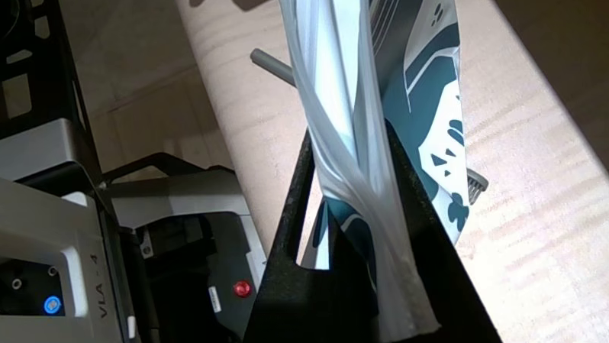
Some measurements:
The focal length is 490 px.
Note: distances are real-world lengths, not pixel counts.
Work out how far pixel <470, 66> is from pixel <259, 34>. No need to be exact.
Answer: Looks like 0.15m.
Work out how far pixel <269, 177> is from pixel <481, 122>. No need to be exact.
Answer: Looks like 0.14m.
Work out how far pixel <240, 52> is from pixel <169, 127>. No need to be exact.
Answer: Looks like 0.91m.
